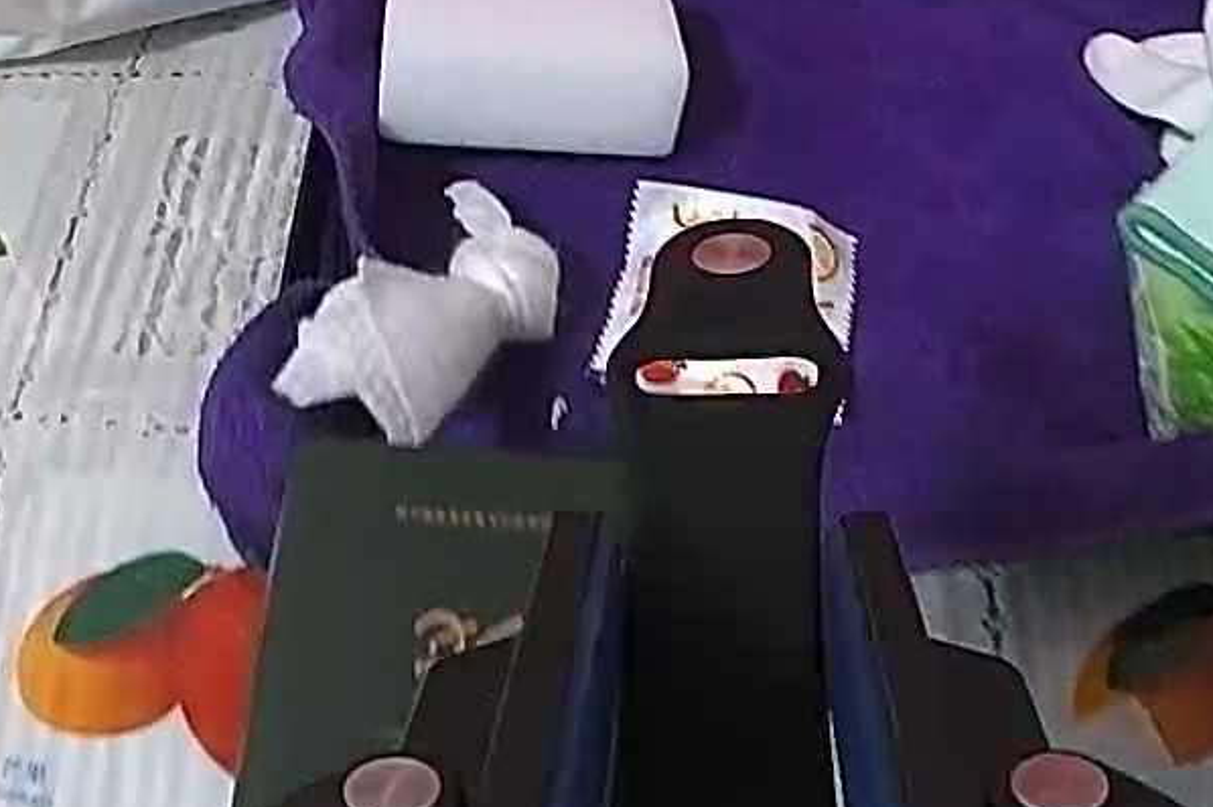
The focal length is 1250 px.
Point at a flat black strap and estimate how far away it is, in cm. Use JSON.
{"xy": [719, 368], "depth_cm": 13.5}
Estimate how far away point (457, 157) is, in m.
0.338
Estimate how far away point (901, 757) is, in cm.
8.0
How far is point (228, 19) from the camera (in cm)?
37.5
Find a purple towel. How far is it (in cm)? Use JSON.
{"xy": [942, 43], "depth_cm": 39.0}
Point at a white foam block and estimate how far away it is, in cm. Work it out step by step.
Position in the image: (536, 53)
Opposite edges: (380, 48), (687, 73)
Size in pixels = sqrt((687 - 380)^2 + (73 - 48)^2) = 308 px
Real size: about 8.1 cm
Distance = focal length * real size / size in pixels = 1250 * 8.1 / 308 = 32.9 cm
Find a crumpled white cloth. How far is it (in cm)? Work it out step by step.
Position in the image: (424, 337)
Opposite edges: (362, 259), (471, 388)
Size in pixels = sqrt((471 - 362)^2 + (388 - 259)^2) = 169 px
Real size: about 3.7 cm
Distance = focal length * real size / size in pixels = 1250 * 3.7 / 169 = 27.4 cm
